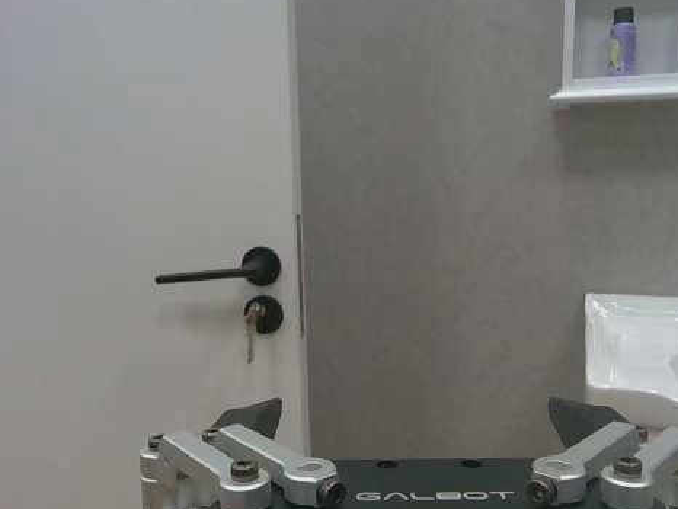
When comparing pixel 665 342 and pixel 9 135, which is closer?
pixel 9 135

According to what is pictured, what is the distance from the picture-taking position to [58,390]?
0.71m

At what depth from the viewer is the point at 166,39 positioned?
68.7 cm

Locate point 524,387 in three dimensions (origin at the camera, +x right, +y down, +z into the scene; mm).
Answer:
(394, 282, 1163)

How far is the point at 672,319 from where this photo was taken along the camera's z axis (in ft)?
3.24

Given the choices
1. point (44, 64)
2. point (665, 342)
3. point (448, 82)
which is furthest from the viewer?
point (448, 82)

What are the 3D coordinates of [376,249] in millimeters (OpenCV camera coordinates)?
(85, -11, 1262)

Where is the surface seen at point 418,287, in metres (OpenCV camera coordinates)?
(0.176, 0.071, 1.234)

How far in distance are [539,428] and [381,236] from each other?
20.99 inches

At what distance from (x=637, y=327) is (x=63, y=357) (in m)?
0.93

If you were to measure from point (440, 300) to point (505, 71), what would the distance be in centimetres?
48.6

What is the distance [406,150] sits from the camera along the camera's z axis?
120.9 cm

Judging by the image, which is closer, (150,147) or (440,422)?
(150,147)

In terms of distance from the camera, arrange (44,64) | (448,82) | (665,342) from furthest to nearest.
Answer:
(448,82) → (665,342) → (44,64)

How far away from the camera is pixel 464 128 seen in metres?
1.16

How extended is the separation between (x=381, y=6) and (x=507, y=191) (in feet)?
1.53

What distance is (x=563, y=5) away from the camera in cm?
105.5

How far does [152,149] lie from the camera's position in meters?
0.69

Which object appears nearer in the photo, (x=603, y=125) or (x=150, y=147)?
(x=150, y=147)

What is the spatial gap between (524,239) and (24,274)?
86.6cm

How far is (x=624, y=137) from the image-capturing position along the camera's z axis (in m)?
1.03

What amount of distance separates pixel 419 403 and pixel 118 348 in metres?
0.76

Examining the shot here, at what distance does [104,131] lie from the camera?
67.7cm
